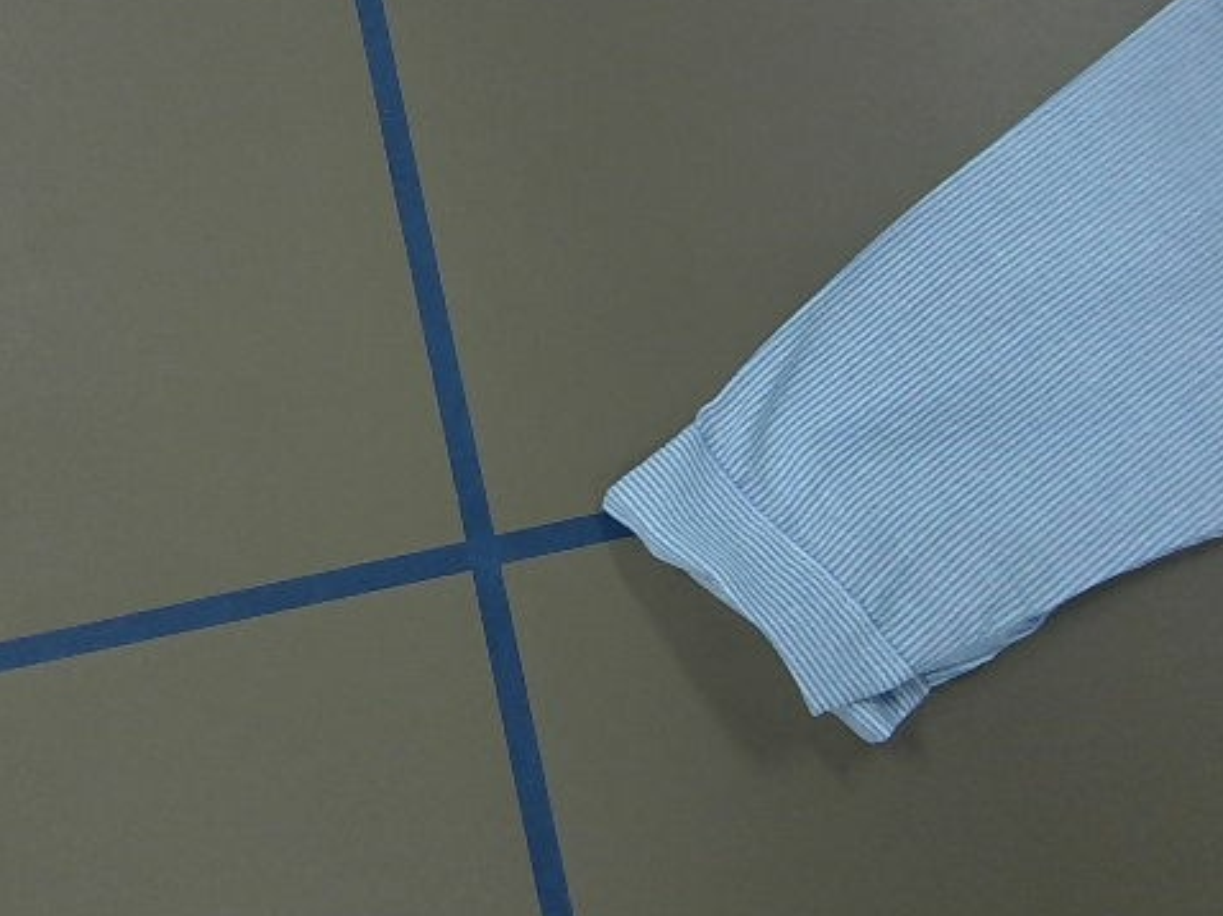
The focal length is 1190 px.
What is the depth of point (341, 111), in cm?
43.8
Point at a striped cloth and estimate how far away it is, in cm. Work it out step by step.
Position in the image: (1040, 395)
Endpoints: (939, 186), (1215, 536)
Span in pixels = √((1215 − 939)² + (536 − 186)²) = 446 px
Actual span ≈ 14.3 cm
Distance = focal length × actual span / span in pixels = 1190 × 14.3 / 446 = 38.2 cm
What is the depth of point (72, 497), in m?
0.419
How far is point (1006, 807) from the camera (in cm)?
37.4
